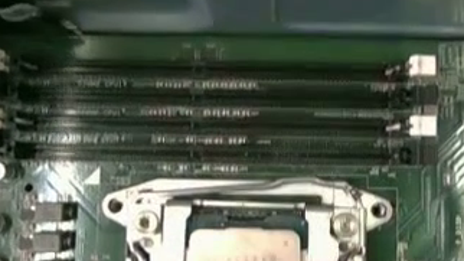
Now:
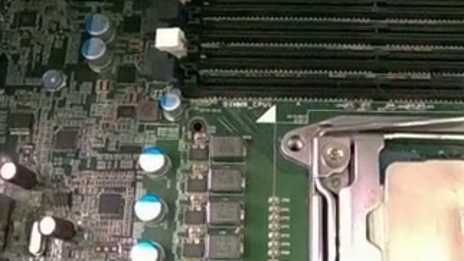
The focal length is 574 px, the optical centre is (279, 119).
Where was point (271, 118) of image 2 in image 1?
[96, 180]
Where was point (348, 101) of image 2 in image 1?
[167, 164]
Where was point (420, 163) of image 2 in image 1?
[221, 231]
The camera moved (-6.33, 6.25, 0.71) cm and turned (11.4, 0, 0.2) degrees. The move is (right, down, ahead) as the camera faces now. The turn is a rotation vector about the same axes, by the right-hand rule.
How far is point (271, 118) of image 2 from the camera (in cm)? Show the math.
In image 1: (96, 180)
Lens distortion: small
Corrected for the turn = (96, 180) rotated by (-11.4, 0, -0.2) degrees = (89, 300)
Shift in x = 89 − 271 = -182 px
Pixels from centre = 89 − 279 = -190 px
Depth = (focal length × move right − pixels from centre × move ahead) ÷ shift = (574 × (-6.33) − (-190) × 0.71) ÷ (-182) = (-3633.42 − (-134.9)) ÷ (-182) = -3498.52 ÷ (-182) = 19.2 cm
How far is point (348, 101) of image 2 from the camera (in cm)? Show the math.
In image 1: (167, 164)
Lens distortion: small
Corrected for the turn = (167, 164) rotated by (-11.4, 0, -0.2) degrees = (163, 283)
Shift in x = 163 − 348 = -185 px
Pixels from centre = 163 − 279 = -116 px
Depth = (focal length × move right − pixels from centre × move ahead) ÷ shift = (574 × (-6.33) − (-116) × 0.71) ÷ (-185) = (-3633.42 − (-82.36)) ÷ (-185) = -3551.06 ÷ (-185) = 19.2 cm
